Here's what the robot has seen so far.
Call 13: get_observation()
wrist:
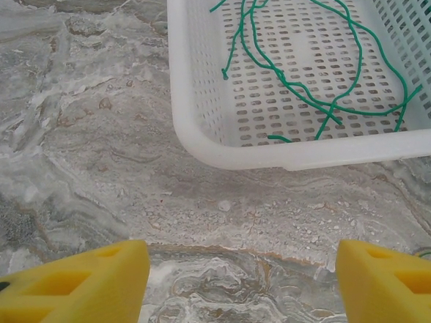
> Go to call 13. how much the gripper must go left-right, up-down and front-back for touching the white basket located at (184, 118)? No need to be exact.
Travel 3cm to the left, 1cm up and 9cm forward.
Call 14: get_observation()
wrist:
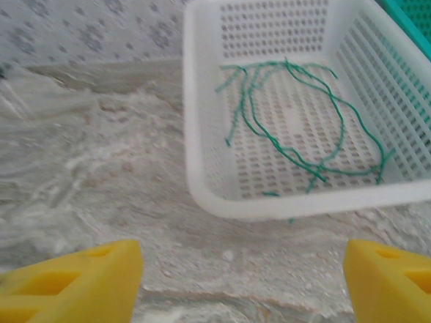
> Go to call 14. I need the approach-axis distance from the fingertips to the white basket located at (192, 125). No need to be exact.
Roughly 17cm ahead of the tips.
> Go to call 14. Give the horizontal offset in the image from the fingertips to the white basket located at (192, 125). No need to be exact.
4cm to the left.
